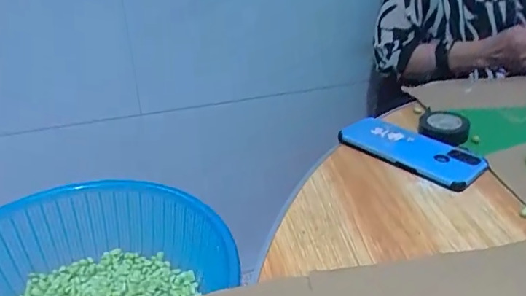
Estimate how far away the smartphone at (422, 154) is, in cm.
53.2
